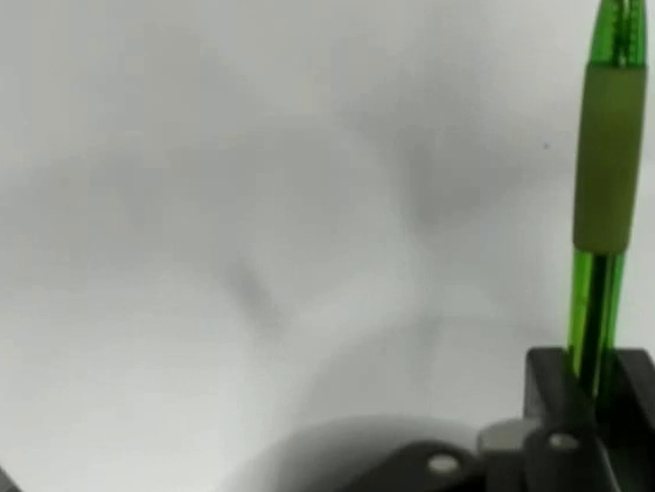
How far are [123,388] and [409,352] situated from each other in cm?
11.8

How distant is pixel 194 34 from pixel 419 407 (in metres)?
0.165

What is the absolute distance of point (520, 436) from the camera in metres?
0.139

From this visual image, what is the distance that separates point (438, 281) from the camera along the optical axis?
32.6cm

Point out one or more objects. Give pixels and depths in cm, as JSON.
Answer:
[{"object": "pen", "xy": [610, 145], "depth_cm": 14.2}]

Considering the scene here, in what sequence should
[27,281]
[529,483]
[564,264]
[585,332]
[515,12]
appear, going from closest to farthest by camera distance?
[529,483] < [585,332] < [515,12] < [564,264] < [27,281]

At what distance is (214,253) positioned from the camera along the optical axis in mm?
334

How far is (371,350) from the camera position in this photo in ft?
1.115

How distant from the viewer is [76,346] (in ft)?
1.162

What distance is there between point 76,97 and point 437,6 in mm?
131

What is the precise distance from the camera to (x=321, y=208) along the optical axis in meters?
0.322

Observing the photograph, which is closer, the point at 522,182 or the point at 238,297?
the point at 522,182

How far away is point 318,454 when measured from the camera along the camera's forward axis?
359 millimetres

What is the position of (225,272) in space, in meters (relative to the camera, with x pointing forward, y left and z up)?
(0.336, 0.038, -0.011)

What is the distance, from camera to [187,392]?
1.165 ft

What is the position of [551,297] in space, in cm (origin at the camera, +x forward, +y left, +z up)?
(32.2, -8.6, -2.0)

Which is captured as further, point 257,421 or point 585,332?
point 257,421

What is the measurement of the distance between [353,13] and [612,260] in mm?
172
